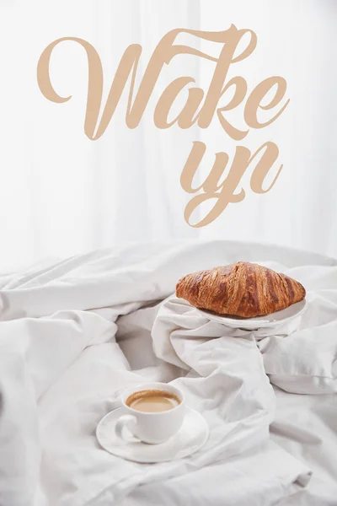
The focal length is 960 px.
Looking through the camera, the white saucer at pixel column 154, row 452 is about 0.998 m away.
As the crow flies, the croissant at pixel column 239, row 290 to the white saucer at pixel column 154, row 452 is 0.267 m.
The Euclidean distance from point column 253, row 358 to the white coffee cup at pixel column 151, row 420 measures 0.197 m.
From point column 273, row 283 to point column 193, row 410 it is 0.213 m.
Depth-wise, the croissant at pixel column 239, row 290 exceeds the white coffee cup at pixel column 151, row 420 by 0.198 m.
